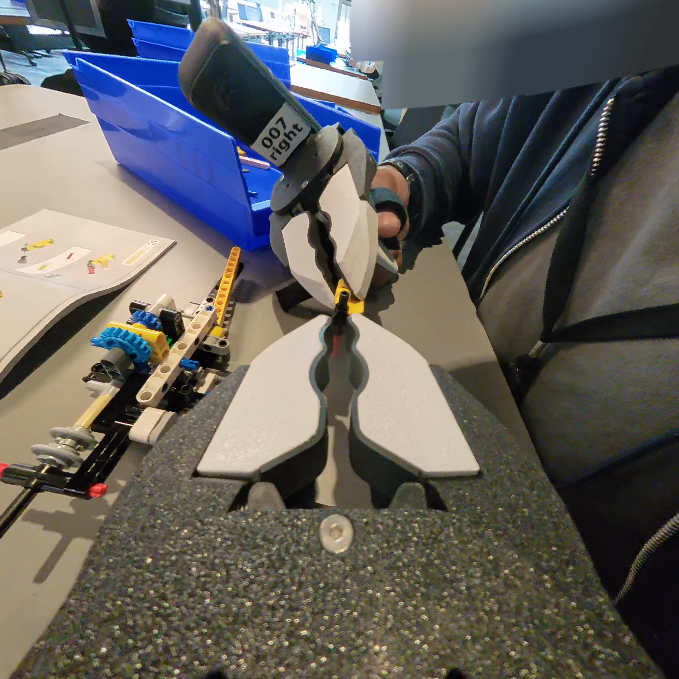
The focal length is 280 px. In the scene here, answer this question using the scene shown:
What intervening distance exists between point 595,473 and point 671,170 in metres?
0.168

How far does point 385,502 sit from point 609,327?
16.2 centimetres

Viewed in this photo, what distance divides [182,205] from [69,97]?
0.454m

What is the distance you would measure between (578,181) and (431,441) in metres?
0.230

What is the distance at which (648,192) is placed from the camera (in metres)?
0.155

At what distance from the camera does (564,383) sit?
7.49 inches

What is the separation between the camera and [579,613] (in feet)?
0.144

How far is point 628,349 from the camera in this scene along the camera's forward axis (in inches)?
6.18

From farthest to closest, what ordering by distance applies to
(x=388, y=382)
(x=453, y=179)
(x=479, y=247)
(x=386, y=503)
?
1. (x=453, y=179)
2. (x=479, y=247)
3. (x=386, y=503)
4. (x=388, y=382)

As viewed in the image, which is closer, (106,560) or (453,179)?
(106,560)

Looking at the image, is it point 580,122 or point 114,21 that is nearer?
point 580,122

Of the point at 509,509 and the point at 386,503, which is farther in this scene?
the point at 386,503

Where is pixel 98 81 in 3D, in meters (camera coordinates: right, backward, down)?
(-0.246, -0.290, -0.262)

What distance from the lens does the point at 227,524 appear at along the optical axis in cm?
5.1

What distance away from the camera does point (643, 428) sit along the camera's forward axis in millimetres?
148

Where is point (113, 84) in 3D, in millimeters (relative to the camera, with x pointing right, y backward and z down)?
(-217, -273, -245)

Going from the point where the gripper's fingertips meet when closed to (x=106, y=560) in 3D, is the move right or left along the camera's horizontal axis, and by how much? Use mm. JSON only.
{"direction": "left", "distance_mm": 40}

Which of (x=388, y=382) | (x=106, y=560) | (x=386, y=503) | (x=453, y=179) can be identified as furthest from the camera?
(x=453, y=179)

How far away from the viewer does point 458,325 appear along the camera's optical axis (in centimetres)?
28.0

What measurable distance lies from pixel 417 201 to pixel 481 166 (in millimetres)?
99

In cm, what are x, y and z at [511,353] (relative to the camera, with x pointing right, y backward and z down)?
(15.0, -24.9, 1.2)

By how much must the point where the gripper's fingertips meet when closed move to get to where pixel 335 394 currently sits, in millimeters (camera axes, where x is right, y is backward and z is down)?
(-2, -57, 48)

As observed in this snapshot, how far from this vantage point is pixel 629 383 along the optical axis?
155 mm

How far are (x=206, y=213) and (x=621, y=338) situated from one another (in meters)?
0.360

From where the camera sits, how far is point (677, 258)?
0.461 ft

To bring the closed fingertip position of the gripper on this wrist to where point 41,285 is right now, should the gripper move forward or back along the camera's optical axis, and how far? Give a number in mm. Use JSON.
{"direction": "forward", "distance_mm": 51}

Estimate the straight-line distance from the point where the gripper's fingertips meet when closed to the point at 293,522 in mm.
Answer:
102
